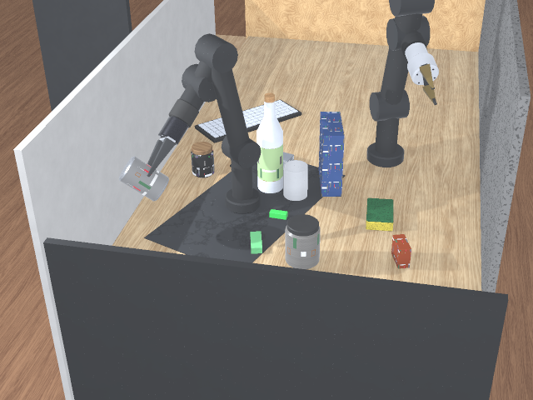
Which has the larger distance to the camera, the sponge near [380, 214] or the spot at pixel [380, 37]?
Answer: The spot at pixel [380, 37].
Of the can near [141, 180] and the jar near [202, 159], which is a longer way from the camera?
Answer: The jar.
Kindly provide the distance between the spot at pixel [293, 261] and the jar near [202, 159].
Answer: 0.53 m.
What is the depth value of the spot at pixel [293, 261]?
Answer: 2.04 m.
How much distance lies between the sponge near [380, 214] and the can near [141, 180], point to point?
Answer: 0.66 m.
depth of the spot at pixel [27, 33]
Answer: 5.36 m.
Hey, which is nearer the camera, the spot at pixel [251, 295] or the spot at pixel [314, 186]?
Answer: The spot at pixel [251, 295].
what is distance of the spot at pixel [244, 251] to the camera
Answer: 2.12 m.
